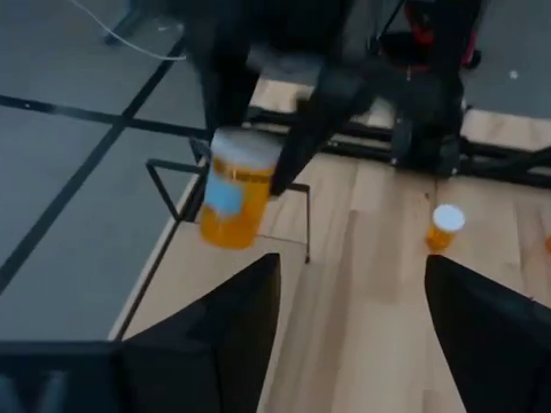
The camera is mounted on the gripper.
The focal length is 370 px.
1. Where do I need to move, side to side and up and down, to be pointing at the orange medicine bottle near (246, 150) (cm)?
left: 5.6 cm, up: 1.5 cm
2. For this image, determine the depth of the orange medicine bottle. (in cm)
21.3 cm
